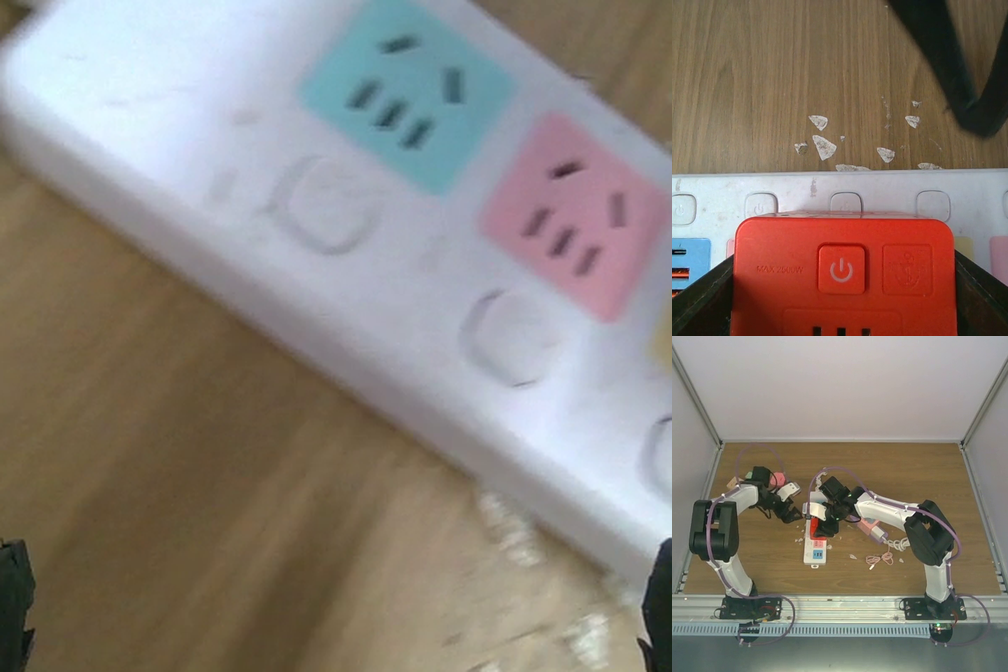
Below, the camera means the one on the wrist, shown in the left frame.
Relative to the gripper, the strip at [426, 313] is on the right.
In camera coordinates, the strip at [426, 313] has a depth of 11.9 cm.
